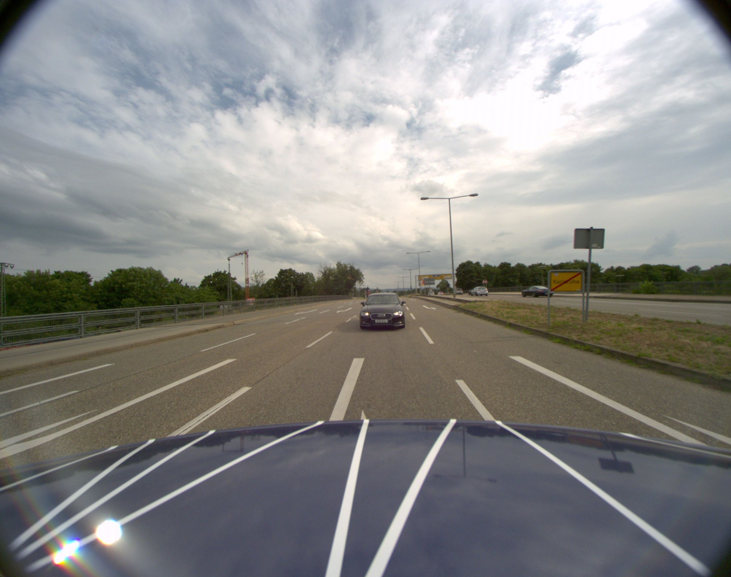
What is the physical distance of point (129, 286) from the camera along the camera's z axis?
204 feet

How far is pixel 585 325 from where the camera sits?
7736 mm

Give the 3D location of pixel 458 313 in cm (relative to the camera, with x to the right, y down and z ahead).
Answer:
(556, 135, 1554)

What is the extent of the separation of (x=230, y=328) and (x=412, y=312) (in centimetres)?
1080

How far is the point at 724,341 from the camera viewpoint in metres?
5.25

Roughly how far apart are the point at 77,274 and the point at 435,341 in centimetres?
10781

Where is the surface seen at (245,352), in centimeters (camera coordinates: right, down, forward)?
(-363, 181, 767)

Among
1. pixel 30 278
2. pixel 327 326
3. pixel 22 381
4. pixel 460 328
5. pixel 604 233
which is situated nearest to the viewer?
pixel 22 381

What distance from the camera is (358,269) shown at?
70.2 meters

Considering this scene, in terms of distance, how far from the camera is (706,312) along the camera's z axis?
1096 cm

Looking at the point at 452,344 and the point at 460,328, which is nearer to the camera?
the point at 452,344

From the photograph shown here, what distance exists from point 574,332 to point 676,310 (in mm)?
9864

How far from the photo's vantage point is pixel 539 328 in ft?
27.3

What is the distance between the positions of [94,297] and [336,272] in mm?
58725

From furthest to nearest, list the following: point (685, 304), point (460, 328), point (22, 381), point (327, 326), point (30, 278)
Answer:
point (30, 278) → point (685, 304) → point (327, 326) → point (460, 328) → point (22, 381)

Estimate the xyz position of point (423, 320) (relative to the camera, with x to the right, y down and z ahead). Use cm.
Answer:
(283, 146, 1279)

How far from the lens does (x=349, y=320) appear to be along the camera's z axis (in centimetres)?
1406

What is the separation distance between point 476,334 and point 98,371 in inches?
421

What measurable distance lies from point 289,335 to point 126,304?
240ft

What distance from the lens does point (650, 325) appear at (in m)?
7.08

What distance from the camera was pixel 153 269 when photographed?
223 ft

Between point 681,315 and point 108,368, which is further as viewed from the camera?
point 681,315

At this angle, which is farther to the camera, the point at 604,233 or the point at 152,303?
the point at 152,303
